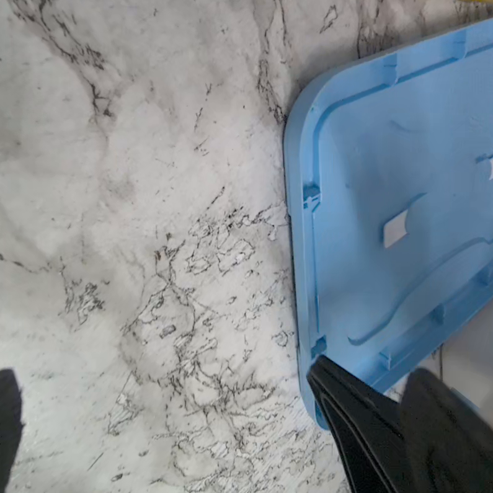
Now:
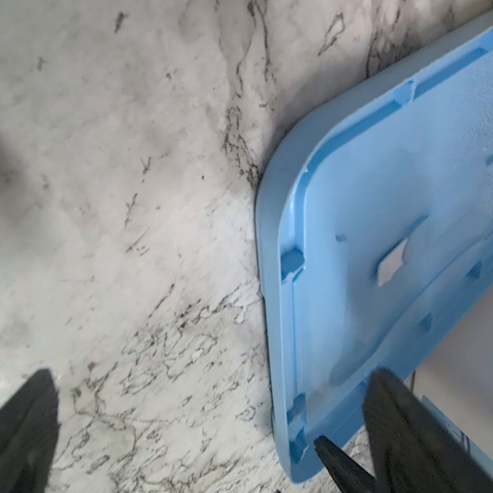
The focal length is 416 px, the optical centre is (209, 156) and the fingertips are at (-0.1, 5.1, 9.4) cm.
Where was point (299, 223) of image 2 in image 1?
[316, 162]
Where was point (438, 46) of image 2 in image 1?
[410, 35]
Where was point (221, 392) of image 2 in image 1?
[259, 304]
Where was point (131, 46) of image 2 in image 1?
[202, 9]
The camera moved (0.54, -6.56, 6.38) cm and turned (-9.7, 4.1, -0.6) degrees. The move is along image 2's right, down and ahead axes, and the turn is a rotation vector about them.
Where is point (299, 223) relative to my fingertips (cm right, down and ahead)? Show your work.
In image 1: (316, 162)
Lens distortion: small
Without the rotation = (316, 162) rotated by (9.7, -4.1, 0.6) degrees = (286, 92)
Shift in y = 92 − 223 = -131 px
Pixels from centre = 92 − 156 = -64 px
Depth = (focal length × move down − pixels from centre × move ahead) / shift = (416 × (-6.56) − (-64) × 6.38) / (-131) = (-2728.96 − (-408.32)) / (-131) = -2320.64 / (-131) = 17.7 cm
Right of the camera ≈ 3.8 cm
Down from the camera ≈ 2.6 cm
From the fingertips = (right, down, depth) − fingertips = (3.8, 2.6, 17.7) − (-0.1, 5.1, 9.4) = (3.9, -2.5, 8.3) cm
Would closing now pinch that exact spot? no
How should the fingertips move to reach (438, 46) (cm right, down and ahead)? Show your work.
In image 1: (410, 35)
Lens distortion: small
Without the rotation = (410, 35) rotated by (9.7, -4.1, 0.6) degrees = (388, -39)
Shift in y = -39 − 46 = -85 px
Pixels from centre = -39 − 156 = -195 px
Depth = (focal length × move down − pixels from centre × move ahead) / shift = (416 × (-6.56) − (-195) × 6.38) / (-85) = (-2728.96 − (-1244.1)) / (-85) = -1484.86 / (-85) = 17.5 cm
Right of the camera ≈ 9.6 cm
Down from the camera ≈ -4.4 cm
From the fingertips = (right, down, depth) − fingertips = (9.6, -4.4, 17.5) − (-0.1, 5.1, 9.4) = (9.7, -9.5, 8.1) cm
Would closing now pinch that exact spot? no
